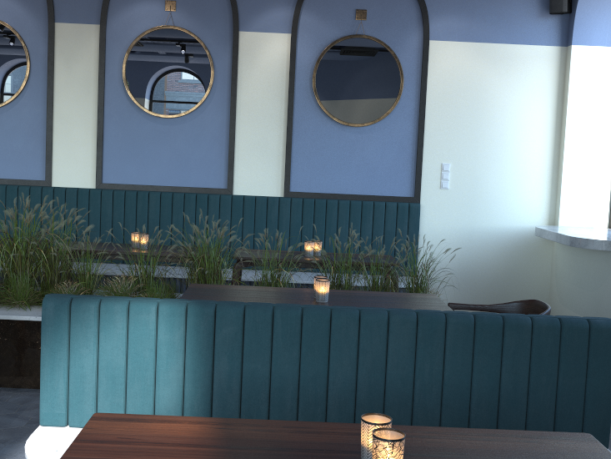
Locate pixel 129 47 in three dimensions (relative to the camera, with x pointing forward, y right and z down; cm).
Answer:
(683, -164, -169)

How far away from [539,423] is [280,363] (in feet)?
3.36

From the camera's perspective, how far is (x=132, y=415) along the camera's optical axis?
7.01 feet

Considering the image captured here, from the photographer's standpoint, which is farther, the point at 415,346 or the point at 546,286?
the point at 546,286

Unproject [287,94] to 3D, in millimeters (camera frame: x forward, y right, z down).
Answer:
(6934, -165, -1268)

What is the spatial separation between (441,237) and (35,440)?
5.02 meters

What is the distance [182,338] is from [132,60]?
15.3ft

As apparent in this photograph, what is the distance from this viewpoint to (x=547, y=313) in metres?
3.92

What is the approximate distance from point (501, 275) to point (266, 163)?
250cm

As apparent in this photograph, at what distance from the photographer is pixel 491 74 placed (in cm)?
697

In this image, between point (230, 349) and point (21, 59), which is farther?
point (21, 59)

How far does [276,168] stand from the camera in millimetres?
6997

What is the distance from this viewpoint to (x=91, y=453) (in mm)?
1854

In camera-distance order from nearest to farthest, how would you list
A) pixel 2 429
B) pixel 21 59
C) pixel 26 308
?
pixel 2 429 → pixel 26 308 → pixel 21 59

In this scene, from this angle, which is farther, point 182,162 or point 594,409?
point 182,162

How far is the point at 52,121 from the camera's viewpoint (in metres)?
6.87

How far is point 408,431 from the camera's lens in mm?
2123

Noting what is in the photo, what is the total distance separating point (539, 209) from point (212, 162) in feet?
10.3

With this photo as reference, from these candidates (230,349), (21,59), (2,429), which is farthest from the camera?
(21,59)

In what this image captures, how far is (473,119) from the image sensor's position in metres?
7.01

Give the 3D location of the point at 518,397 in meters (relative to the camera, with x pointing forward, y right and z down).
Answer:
(2.86, 0.81, 0.64)

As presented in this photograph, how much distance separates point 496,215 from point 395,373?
4.56m

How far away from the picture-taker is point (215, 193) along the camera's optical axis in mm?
6979
